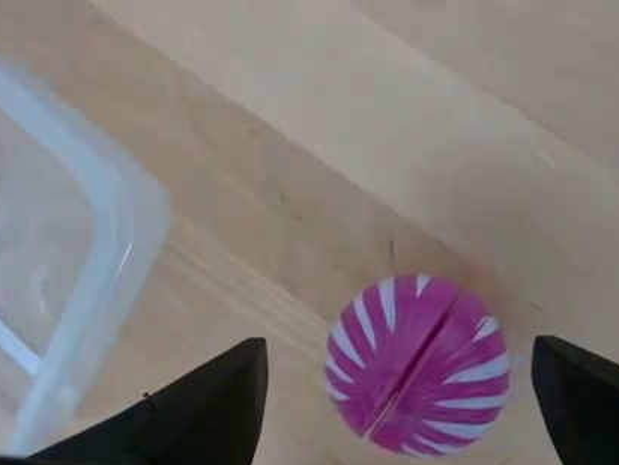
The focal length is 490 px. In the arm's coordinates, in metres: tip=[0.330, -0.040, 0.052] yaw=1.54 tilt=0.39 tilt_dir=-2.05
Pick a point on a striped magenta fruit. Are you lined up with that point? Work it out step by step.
Striped magenta fruit: pixel (418, 366)
Going straight down, the gripper lands at: (421, 327)
Gap right in the image ≈ -0.001 m
Gap up in the image ≈ -0.011 m
Image right, in the arm's axes = (cos(yaw), sin(yaw)) = (cos(1.54), sin(1.54)) = (0.031, 1.000)
Image up, in the arm's axes = (-sin(yaw), cos(yaw)) = (-1.000, 0.031)
Move = gap right · image right + gap up · image up = -0.001 · (0.031, 1.000) + (-0.011) · (-1.000, 0.031) = (0.011, -0.001) m
New position = tip + move = (0.330, -0.040) + (0.011, -0.001) = (0.341, -0.041) m
Distance to move = √(0.011² + (-0.001)²) = 0.011 m
Lined up (within 0.02 m)? 0.011 < 0.02, so yes
